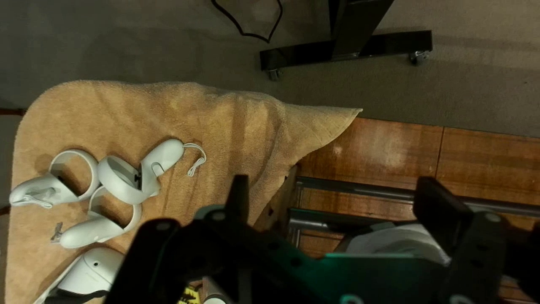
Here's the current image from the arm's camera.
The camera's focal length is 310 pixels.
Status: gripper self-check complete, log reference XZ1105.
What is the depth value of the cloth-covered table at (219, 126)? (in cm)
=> About 54.0 cm.
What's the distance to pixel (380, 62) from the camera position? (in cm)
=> About 122.0 cm.
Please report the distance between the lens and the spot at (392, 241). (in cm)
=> About 17.4 cm.
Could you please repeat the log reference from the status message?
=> It is XZ1105.
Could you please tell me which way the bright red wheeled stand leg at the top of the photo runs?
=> The wheeled stand leg at the top is actually black rather than bright red, and its base runs roughly from left to right.
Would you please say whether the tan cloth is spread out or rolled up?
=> The tan cloth is spread out.
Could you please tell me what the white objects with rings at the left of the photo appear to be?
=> They appear to be virtual reality controllers.
